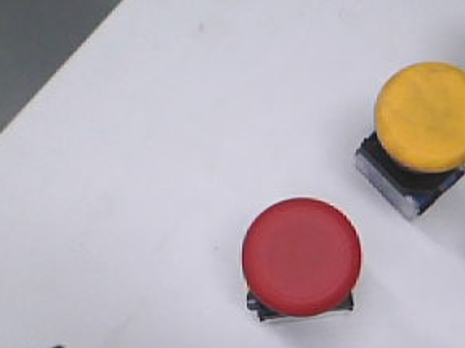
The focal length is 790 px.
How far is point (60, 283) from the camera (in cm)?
32.1
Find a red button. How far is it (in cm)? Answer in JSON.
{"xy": [300, 247], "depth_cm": 25.1}
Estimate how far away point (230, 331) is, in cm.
31.8
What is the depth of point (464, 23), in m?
0.35
